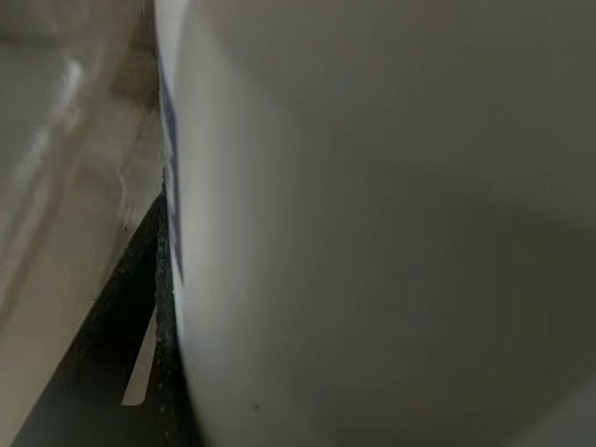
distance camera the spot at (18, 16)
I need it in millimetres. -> 226
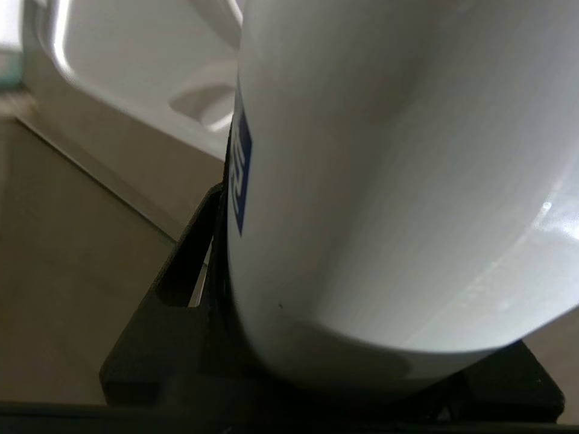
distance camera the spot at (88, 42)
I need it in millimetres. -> 281
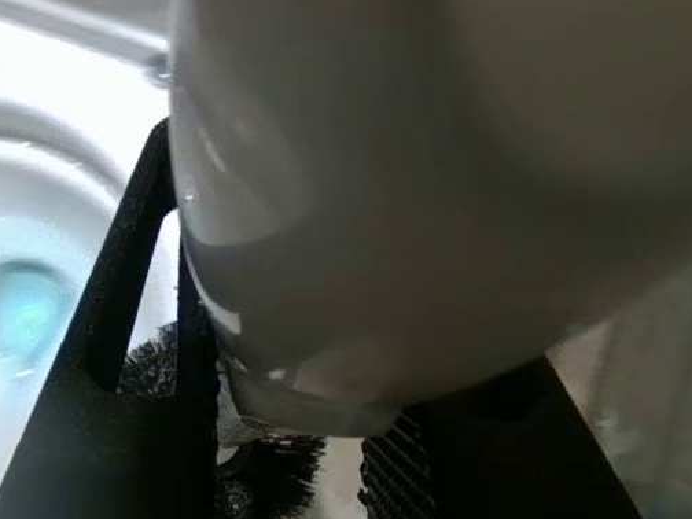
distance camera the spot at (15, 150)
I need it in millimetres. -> 568
